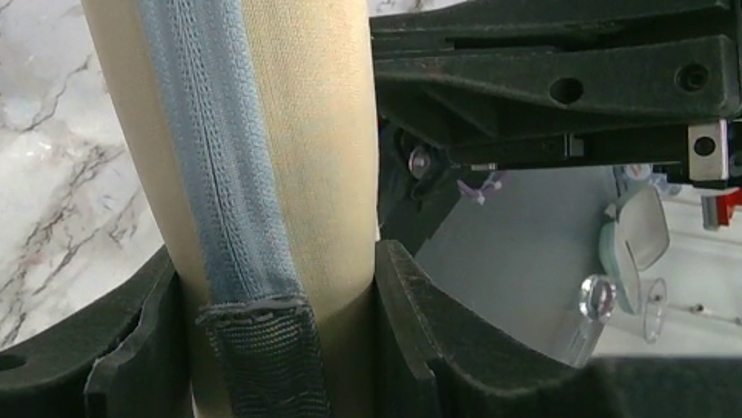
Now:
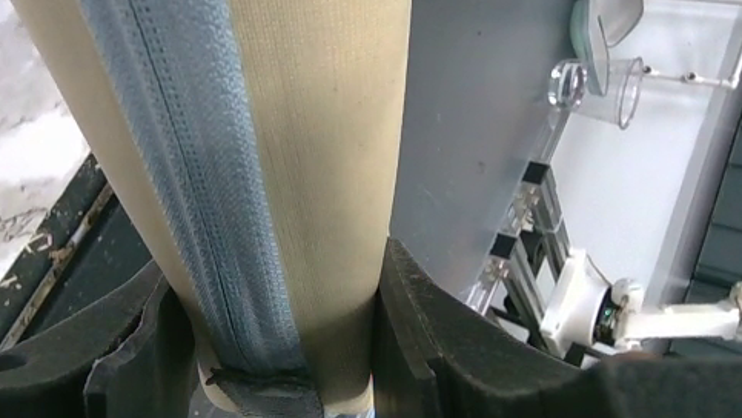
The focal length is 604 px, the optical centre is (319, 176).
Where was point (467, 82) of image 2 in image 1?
[501, 280]
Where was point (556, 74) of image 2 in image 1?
[586, 287]
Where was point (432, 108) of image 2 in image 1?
[469, 297]
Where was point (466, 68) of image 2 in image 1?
[500, 268]
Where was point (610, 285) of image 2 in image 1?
out of view
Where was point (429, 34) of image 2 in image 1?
[468, 235]
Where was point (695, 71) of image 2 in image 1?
out of view
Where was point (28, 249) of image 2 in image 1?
hidden
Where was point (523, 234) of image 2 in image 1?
out of view
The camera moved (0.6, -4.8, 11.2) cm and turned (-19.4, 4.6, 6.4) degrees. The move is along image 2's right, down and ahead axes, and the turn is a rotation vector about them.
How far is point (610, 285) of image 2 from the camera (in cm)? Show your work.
Match in image 1: out of view, so can't triangulate
Estimated depth ≈ 94.5 cm
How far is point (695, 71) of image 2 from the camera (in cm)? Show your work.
Match in image 1: out of view, so can't triangulate
Estimated depth ≈ 232.0 cm
